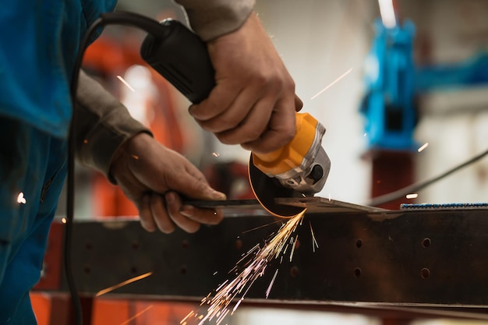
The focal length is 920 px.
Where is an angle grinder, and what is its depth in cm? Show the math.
Pixel: (263, 167)
Endpoints: (153, 30), (315, 192)
Span in the image = √((315 - 153)² + (192 - 30)²) = 229 px
Real span ≈ 29.3 cm
Depth = focal length × real span / span in the image = 920 × 29.3 / 229 = 117.7 cm
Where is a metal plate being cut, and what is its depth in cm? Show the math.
Pixel: (286, 204)
Endpoints: (185, 203), (387, 210)
Span in the image = √((387 - 185)² + (210 - 203)²) = 202 px
Real span ≈ 28.1 cm
Depth = focal length × real span / span in the image = 920 × 28.1 / 202 = 128.0 cm
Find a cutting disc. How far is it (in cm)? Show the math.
Pixel: (272, 192)
Endpoints: (249, 170), (295, 215)
Span in the image = √((295 - 249)² + (215 - 170)²) = 64 px
Real span ≈ 8.8 cm
Depth = focal length × real span / span in the image = 920 × 8.8 / 64 = 126.5 cm
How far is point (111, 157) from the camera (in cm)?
145.0
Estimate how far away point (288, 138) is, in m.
1.142
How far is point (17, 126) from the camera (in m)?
1.029
